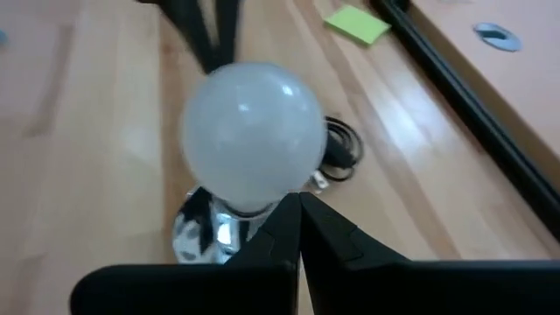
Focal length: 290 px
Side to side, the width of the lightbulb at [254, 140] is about 6.2 cm.
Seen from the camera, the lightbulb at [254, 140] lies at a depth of 11.4 cm.
